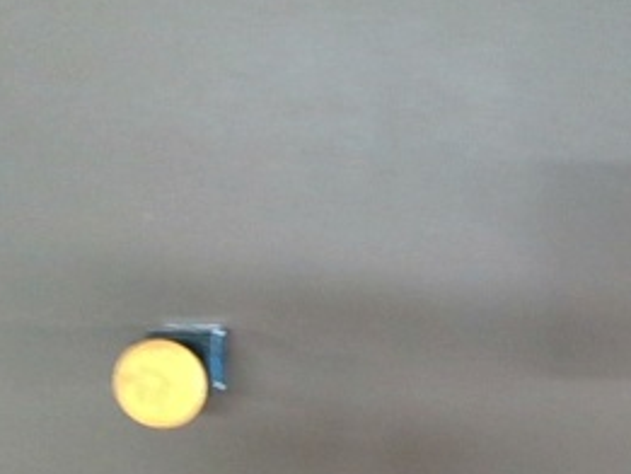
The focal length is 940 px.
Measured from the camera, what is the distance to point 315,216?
481 millimetres

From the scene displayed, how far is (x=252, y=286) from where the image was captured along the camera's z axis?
0.486 meters

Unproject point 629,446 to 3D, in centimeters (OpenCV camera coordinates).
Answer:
(16.4, 10.9, 47.9)

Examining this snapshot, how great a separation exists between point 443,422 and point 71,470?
0.197 m

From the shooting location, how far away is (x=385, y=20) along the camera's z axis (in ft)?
1.548

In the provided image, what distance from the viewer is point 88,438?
1.630ft

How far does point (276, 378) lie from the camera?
48.8 centimetres

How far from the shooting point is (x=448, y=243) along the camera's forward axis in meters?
0.477

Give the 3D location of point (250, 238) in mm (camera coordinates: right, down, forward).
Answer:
(-33, 1, 484)

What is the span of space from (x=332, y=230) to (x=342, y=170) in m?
0.031

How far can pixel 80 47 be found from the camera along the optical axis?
19.00 inches

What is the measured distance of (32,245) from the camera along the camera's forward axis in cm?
49.1

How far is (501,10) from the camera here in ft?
1.535

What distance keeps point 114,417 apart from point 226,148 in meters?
0.152

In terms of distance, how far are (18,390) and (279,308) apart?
14.4 cm

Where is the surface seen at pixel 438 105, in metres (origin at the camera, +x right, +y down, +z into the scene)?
(0.063, -0.067, 0.473)

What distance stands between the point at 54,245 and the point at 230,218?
92 mm

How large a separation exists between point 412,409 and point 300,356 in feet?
0.210
